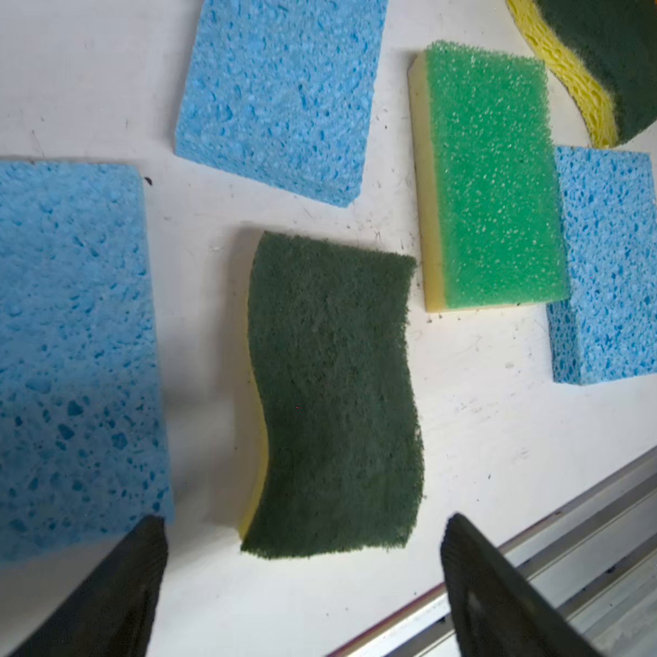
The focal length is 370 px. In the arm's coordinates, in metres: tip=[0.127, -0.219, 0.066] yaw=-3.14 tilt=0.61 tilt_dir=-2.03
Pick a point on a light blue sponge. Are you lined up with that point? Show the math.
Light blue sponge: pixel (16, 272)
Spot straight below the gripper: (262, 480)
Offset right in the picture ≈ -0.081 m
Offset up in the picture ≈ 0.067 m
Picture right, in the arm's axes = (cos(yaw), sin(yaw)) = (cos(-3.14), sin(-3.14)) = (-1.000, -0.002)
Picture up, in the arm's axes = (-sin(yaw), cos(yaw)) = (0.002, -1.000)
Move = offset right × picture right + offset up × picture up = -0.081 × (-1.000, -0.002) + 0.067 × (0.002, -1.000) = (0.081, -0.067) m
Target = tip + move = (0.127, -0.219) + (0.081, -0.067) = (0.208, -0.286) m
Distance to move = √(0.081² + (-0.067)²) = 0.105 m
Lined up (within 0.02 m)? 0.105 ≥ 0.02, so no
